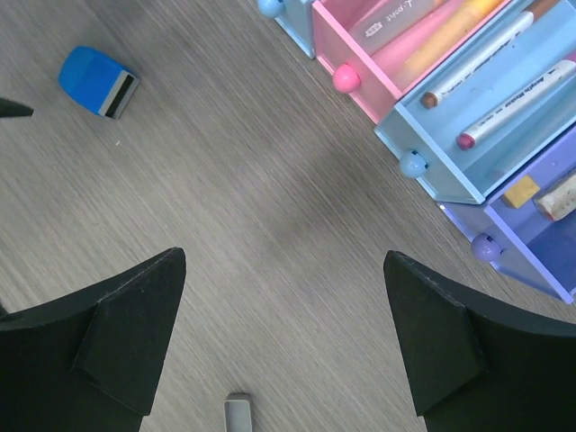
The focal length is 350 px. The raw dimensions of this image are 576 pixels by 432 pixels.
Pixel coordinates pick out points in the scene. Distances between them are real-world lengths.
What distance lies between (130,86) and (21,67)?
102mm

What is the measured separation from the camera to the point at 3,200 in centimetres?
30.3

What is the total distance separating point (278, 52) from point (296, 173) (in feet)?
0.316

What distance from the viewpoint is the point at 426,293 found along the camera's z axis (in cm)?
10.5

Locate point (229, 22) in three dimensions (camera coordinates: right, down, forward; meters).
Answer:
(-0.048, -0.154, 0.279)

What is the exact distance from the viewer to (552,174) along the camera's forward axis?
0.260 m

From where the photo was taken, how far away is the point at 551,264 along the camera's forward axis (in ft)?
0.754

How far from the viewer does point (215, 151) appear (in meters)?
0.286

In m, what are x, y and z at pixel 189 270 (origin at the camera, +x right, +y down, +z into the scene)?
(-0.083, 0.046, 0.292)

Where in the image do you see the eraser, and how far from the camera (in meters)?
(238,417), 0.295 meters

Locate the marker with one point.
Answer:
[450, 38]

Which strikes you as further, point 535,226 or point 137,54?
point 137,54

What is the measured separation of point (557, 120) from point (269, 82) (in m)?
0.197

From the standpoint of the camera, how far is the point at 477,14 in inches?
9.53

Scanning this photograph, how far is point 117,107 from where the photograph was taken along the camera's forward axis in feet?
0.924

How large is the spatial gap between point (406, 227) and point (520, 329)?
0.216 m

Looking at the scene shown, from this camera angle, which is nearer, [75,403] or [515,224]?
[75,403]

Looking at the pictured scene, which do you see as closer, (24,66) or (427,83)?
(427,83)

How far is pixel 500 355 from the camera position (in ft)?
0.225

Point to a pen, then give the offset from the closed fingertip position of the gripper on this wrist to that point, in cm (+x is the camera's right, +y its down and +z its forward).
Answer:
[396, 20], offset (8.0, -15.9, 10.2)
